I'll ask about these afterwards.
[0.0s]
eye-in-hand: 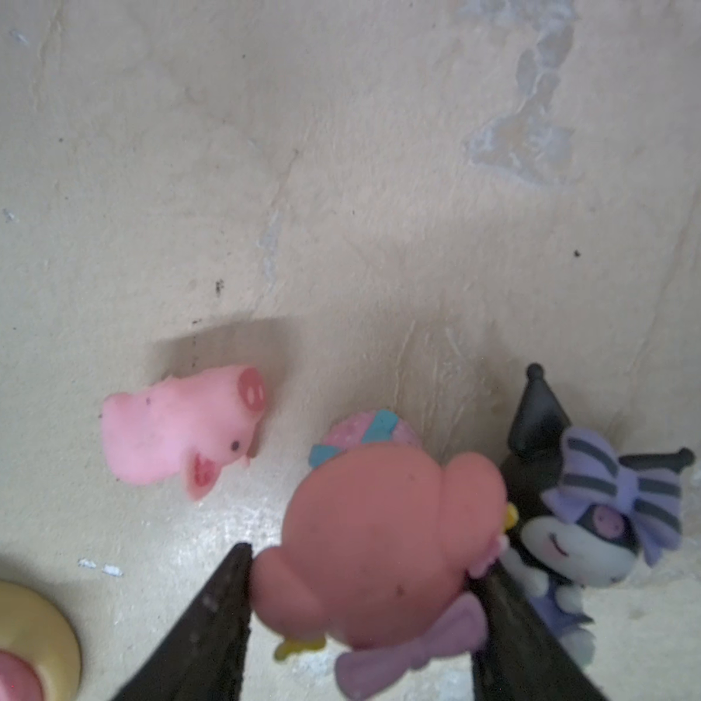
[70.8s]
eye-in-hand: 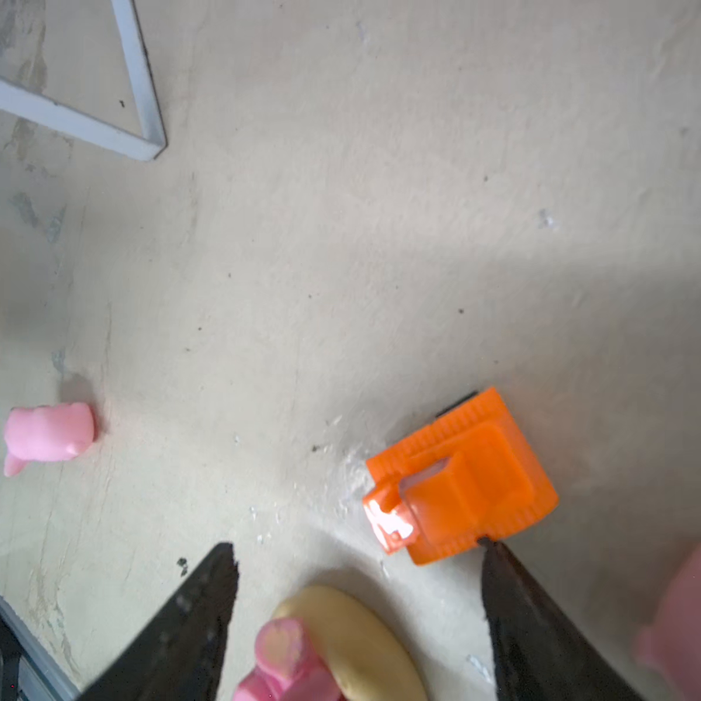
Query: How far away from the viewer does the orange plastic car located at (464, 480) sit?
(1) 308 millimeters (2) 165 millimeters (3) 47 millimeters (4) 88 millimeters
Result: (4) 88 millimeters
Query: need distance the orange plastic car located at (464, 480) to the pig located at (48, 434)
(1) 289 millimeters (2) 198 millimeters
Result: (2) 198 millimeters
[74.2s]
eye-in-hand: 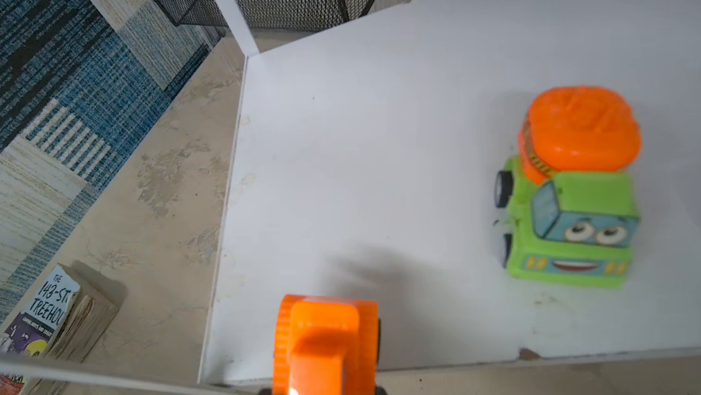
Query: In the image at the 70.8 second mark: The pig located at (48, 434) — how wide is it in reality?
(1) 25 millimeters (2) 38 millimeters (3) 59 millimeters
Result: (1) 25 millimeters
